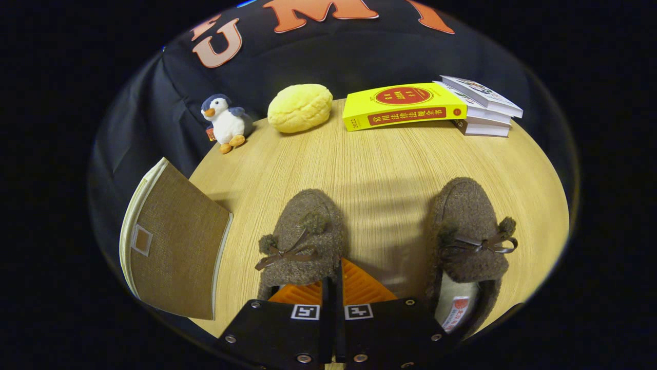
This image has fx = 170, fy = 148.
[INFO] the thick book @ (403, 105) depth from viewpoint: 27.3 centimeters.
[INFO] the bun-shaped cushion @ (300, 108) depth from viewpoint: 32.6 centimeters.
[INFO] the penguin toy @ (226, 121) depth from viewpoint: 40.7 centimeters.
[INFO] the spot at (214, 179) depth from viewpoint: 39.4 centimeters.
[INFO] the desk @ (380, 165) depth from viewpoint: 26.6 centimeters.
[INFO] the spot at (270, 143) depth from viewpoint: 40.9 centimeters.
